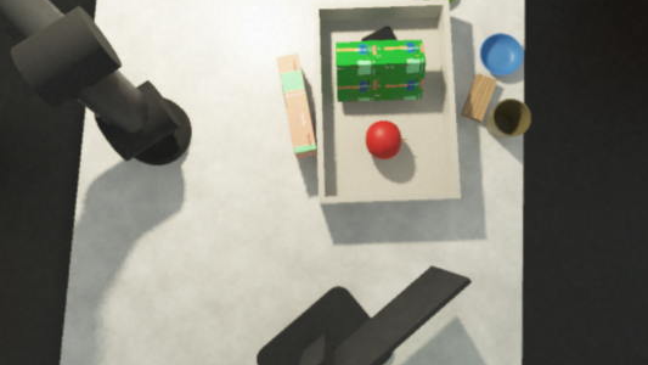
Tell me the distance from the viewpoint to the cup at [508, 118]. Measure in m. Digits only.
1.24
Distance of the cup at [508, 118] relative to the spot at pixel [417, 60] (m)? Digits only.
0.24
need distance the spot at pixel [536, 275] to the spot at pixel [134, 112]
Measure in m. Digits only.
1.53
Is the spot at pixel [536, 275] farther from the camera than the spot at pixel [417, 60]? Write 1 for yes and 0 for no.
1
